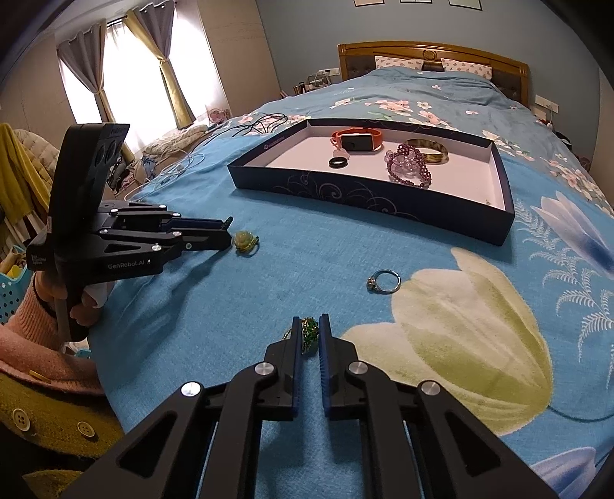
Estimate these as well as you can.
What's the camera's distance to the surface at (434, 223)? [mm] 165 mm.
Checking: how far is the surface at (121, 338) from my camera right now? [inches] 5.9 in.
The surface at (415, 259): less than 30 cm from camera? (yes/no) Yes.
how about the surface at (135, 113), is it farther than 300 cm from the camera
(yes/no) No.
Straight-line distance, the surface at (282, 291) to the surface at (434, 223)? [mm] 127 mm.
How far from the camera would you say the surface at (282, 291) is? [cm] 15.6 cm.
